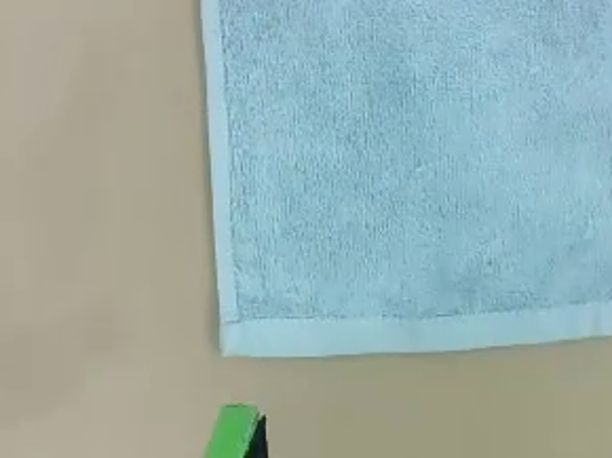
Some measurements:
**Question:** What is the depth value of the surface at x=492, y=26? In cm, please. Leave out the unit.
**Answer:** 29.1

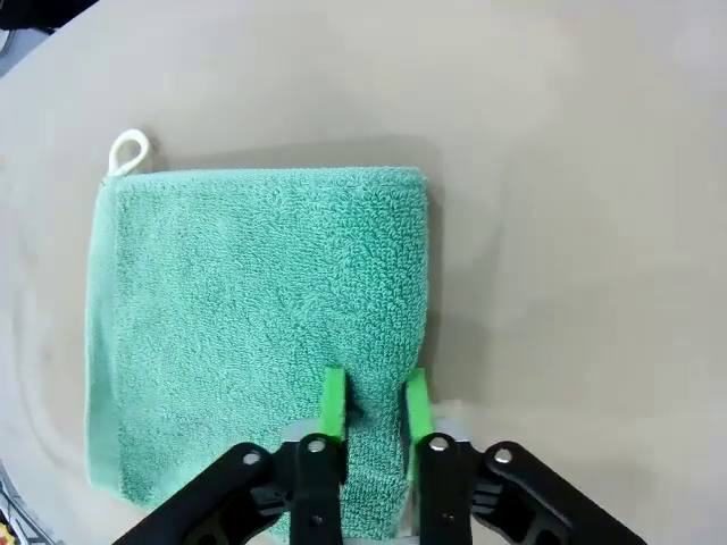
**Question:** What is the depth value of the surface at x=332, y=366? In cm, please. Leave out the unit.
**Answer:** 14.0

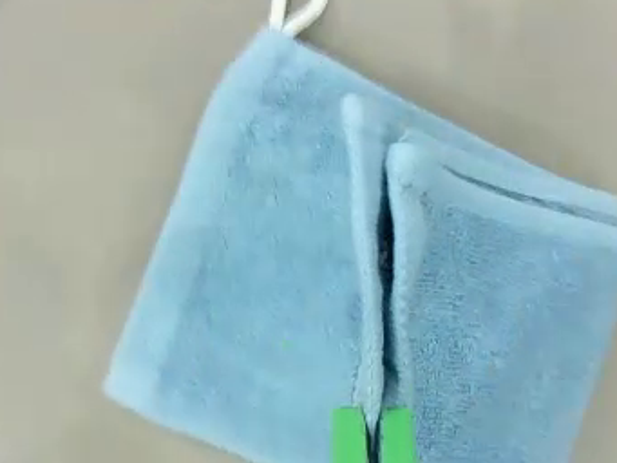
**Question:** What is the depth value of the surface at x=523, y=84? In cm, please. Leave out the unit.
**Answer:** 26.2

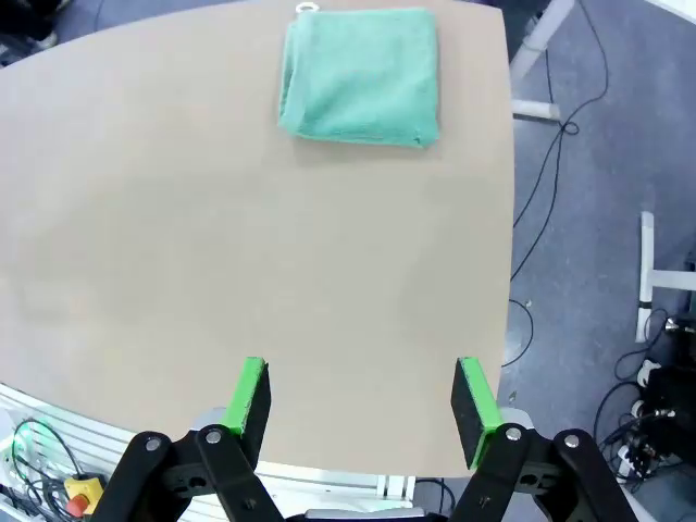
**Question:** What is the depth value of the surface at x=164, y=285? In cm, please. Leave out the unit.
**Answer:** 44.9

